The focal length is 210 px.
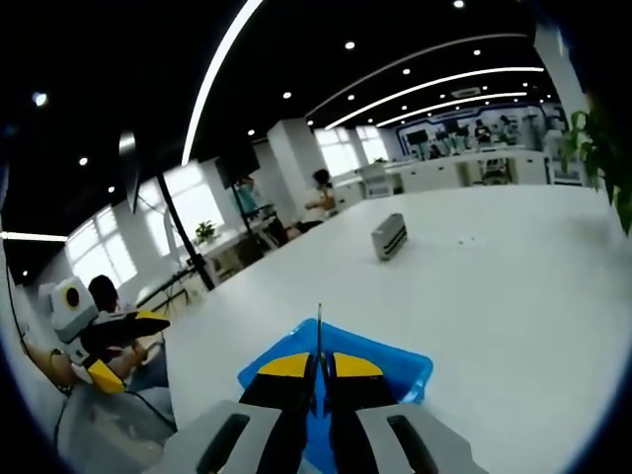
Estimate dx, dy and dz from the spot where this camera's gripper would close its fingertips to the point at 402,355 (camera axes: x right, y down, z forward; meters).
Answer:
(0.069, 0.026, 0.030)

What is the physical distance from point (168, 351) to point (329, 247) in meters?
0.55

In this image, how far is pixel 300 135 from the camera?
380.0 cm

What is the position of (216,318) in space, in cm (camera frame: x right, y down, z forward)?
(-25.4, 16.1, 46.1)

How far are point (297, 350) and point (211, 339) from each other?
251mm

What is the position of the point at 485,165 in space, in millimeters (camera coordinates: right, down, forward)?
(3072, -1636, 2664)

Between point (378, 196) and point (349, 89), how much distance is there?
2499 millimetres

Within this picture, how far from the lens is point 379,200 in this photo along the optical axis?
3.445 feet

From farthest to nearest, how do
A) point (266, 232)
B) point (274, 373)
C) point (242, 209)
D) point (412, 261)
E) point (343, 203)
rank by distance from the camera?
point (343, 203), point (266, 232), point (242, 209), point (412, 261), point (274, 373)

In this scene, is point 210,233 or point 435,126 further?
point 435,126

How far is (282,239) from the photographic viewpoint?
2.64m

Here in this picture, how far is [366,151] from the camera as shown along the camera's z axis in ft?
18.57

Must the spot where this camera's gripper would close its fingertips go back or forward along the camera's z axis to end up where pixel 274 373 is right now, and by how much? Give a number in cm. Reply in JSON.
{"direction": "back", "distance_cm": 4.9}

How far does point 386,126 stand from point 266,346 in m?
7.28

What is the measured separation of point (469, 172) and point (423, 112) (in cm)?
347.5

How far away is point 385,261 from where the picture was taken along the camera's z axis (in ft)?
1.42

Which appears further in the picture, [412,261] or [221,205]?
[221,205]

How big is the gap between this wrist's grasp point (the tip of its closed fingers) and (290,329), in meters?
0.22

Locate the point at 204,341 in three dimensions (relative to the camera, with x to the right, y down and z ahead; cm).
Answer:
(-24.8, 19.0, 37.9)

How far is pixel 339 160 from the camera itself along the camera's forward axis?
5.27m

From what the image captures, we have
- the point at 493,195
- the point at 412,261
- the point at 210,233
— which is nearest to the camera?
the point at 412,261

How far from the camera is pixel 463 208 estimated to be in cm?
53.1

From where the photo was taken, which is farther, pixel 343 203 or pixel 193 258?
pixel 343 203

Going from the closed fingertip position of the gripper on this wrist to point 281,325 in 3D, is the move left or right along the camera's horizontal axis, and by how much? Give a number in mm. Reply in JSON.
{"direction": "left", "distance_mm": 69}

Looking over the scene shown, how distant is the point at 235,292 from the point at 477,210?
76.2 cm

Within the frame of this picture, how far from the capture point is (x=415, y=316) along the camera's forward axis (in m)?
0.26

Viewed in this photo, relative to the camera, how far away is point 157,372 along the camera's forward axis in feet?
1.99
